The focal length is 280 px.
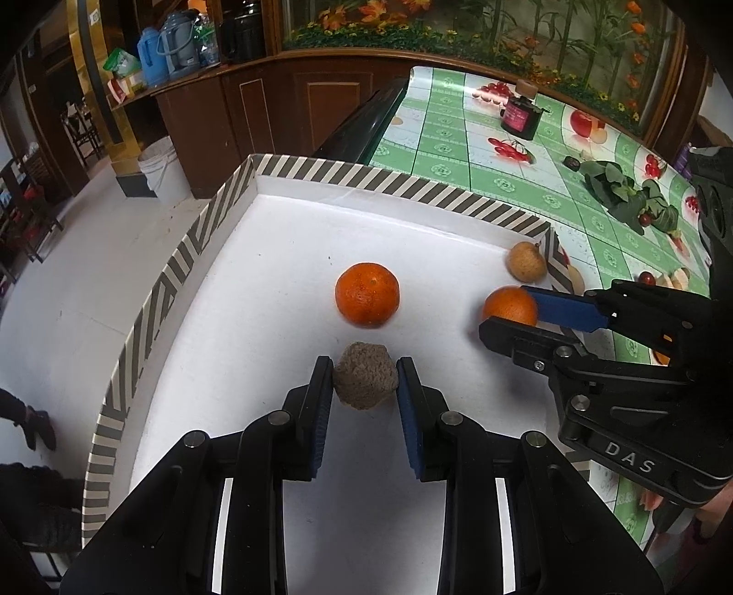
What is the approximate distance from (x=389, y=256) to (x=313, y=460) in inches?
5.26

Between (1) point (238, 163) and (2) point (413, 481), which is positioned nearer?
(2) point (413, 481)

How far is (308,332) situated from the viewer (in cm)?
14.6

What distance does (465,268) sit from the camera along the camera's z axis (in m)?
0.18

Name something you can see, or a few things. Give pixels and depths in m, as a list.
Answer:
- dark jar (520, 118): 0.303 m
- rough brown fruit (365, 381): 0.110 m
- small brown fruit (526, 261): 0.164 m
- white bucket (161, 170): 1.154 m

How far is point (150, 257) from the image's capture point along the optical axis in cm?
112.4

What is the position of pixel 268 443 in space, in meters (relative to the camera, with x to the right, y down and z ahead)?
(-0.026, 0.039, 0.067)

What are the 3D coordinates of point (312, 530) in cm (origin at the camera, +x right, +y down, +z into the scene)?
(-2.3, 10.6, 9.6)

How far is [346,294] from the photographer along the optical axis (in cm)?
13.5

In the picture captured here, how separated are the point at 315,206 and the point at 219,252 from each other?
7.5 cm

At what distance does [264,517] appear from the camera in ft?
0.14

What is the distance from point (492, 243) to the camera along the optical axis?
18.9 centimetres

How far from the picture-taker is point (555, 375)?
0.09m

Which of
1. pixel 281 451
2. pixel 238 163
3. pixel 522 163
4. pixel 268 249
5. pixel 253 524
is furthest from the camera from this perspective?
pixel 238 163

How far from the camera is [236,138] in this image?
1057mm

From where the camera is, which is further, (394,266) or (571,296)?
(394,266)

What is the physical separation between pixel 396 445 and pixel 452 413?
0.178 ft

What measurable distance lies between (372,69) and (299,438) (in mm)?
1221
